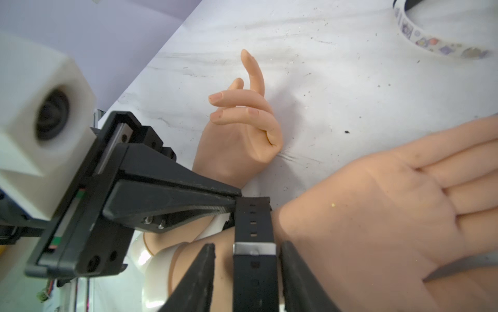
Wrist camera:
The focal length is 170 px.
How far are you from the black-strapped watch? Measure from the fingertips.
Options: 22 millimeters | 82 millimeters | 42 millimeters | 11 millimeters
11 millimeters
